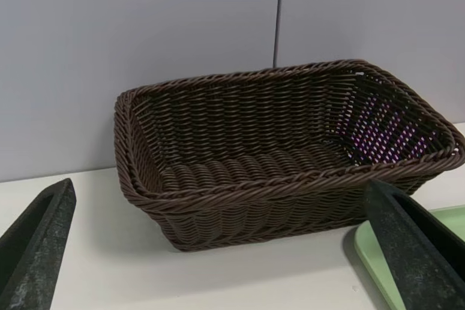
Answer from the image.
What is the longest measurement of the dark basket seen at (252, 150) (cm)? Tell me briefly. 29.4 cm or so.
